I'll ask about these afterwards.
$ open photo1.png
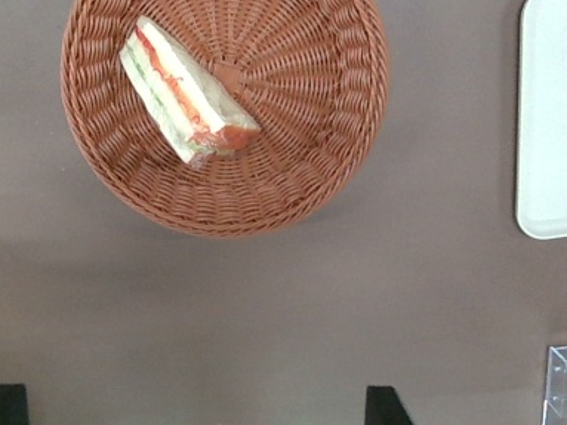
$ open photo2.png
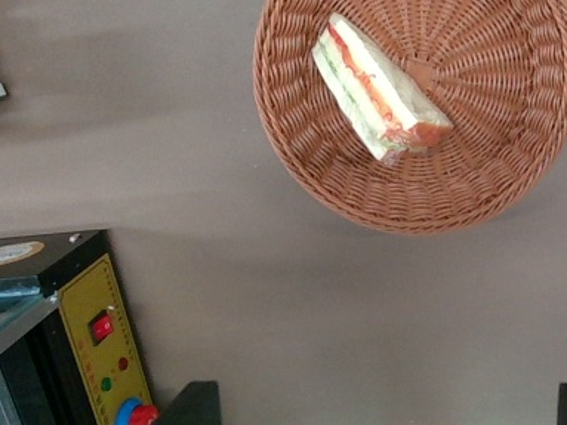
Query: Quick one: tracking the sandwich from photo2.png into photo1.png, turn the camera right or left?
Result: Left.
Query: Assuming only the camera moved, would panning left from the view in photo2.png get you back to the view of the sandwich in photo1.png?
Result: No.
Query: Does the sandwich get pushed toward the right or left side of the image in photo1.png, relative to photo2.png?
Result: Left.
